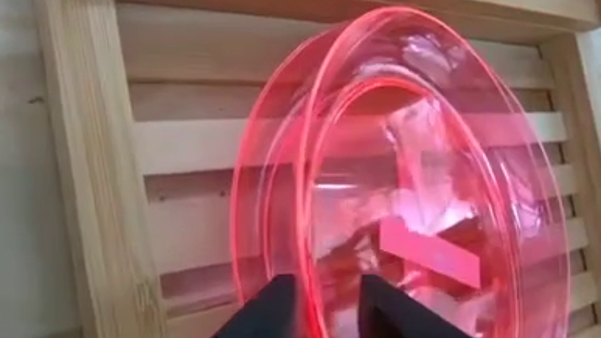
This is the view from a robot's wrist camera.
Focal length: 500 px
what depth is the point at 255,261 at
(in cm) 14.7 cm
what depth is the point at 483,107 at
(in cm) 21.2 cm
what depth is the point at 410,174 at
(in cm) 18.7 cm
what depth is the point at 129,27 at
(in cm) 14.3 cm
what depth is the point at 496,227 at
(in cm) 20.5 cm
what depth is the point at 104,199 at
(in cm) 11.9 cm
